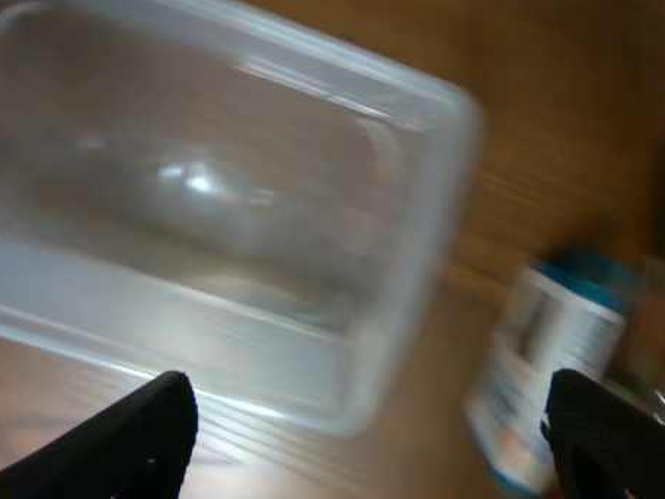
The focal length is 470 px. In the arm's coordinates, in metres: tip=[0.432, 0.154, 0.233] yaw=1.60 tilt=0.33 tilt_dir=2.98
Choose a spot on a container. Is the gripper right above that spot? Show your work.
Container: pixel (184, 169)
Where the gripper would land: (343, 248)
Offset right in the image: about -0.107 m
Offset up in the image: about 0.055 m
Image right, in the arm's axes = (cos(yaw), sin(yaw)) = (cos(1.60), sin(1.60)) = (-0.029, 1.000)
Image up, in the arm's axes = (-sin(yaw), cos(yaw)) = (-1.000, -0.029)
Move = offset right * image right + offset up * image up = -0.107 * (-0.029, 1.000) + 0.055 * (-1.000, -0.029) = (-0.052, -0.109) m
New position = tip + move = (0.432, 0.154) + (-0.052, -0.109) = (0.380, 0.045) m
Distance to move = sqrt((-0.052)^2 + (-0.109)^2) = 0.121 m
Lined up (within 0.02 m)? 0.121 >= 0.02, so no
